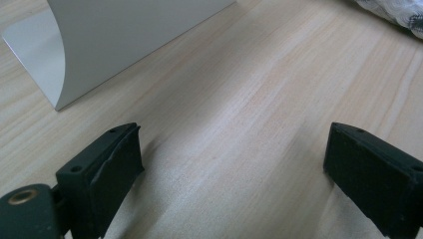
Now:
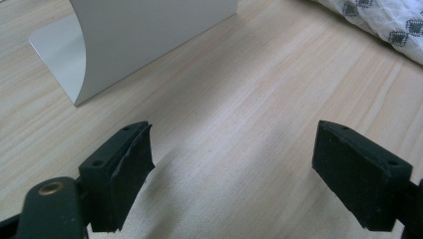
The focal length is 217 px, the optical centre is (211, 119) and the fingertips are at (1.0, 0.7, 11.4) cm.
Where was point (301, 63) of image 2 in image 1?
[312, 54]
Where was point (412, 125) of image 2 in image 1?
out of view
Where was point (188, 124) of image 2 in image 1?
[187, 128]
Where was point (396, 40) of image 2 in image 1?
[417, 25]
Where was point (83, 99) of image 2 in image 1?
[65, 102]
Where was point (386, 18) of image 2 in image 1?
[406, 0]
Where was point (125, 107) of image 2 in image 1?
[115, 109]
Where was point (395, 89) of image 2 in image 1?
[419, 79]
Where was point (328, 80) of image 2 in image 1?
[343, 72]
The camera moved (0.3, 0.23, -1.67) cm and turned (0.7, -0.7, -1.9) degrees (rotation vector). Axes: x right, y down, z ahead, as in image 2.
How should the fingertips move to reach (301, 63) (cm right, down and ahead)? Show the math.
Match in image 1: (312, 54)
Lens distortion: small
Corrected for the turn = (312, 54) rotated by (-0.7, 0.7, 1.9) degrees = (317, 60)
Disparity in x = 317 - 301 = 16 px
Pixels from centre = 317 - 211 = 106 px
Depth = (focal length · move right - pixels from centre · move ahead) / disparity = (217 · 0.3 - 106 · (-1.67)) / 16 = (65.1 - (-177.02)) / 16 = 242.12 / 16 = 15.1 cm
Right of the camera = (x - centre x) · depth / focal length = (301 - 211) · 15.1 / 217 = 6.3 cm
Down from the camera = (y - centre y) · depth / focal length = (63 - 119) · 15.1 / 217 = -3.9 cm
From the fingertips = (right, down, depth) - fingertips = (6.3, -3.9, 15.1) - (1.0, 0.7, 11.4) = (5.3, -4.6, 3.7) cm
Between the fingers? no
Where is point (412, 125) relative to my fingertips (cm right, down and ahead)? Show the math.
Match in image 1: out of view, so can't triangulate
Depth by eye ≈ 12.9 cm
Right of the camera ≈ 12.1 cm
Down from the camera ≈ 0.4 cm
From the fingertips = (right, down, depth) - fingertips = (12.1, 0.4, 12.9) - (1.0, 0.7, 11.4) = (11.1, -0.3, 1.5) cm
Between the fingers? no
